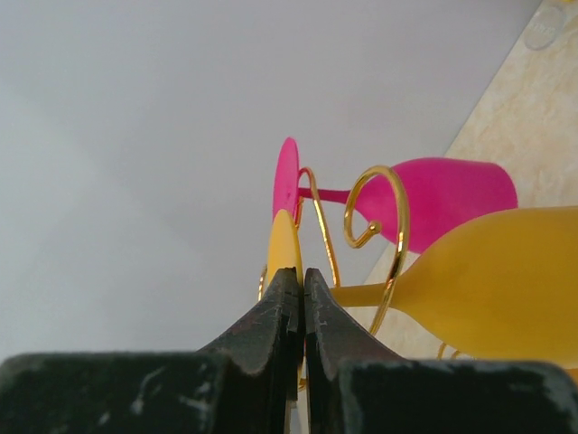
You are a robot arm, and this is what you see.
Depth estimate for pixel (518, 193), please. Somewhere near 48.0 centimeters.
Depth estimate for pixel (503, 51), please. Somewhere near 51.5 centimeters.
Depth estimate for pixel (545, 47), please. Somewhere near 46.2 centimeters.
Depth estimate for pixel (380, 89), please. Somewhere near 53.3 centimeters.
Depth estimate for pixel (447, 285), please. Somewhere near 15.3 centimeters.
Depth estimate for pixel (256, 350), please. Somewhere near 7.4 centimeters.
